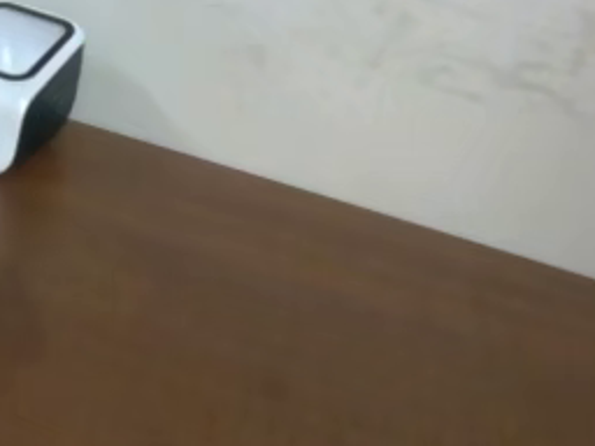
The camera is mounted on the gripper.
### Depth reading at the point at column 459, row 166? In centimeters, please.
61.5

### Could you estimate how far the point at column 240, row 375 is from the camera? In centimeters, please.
39.8

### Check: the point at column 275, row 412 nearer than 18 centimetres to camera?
No

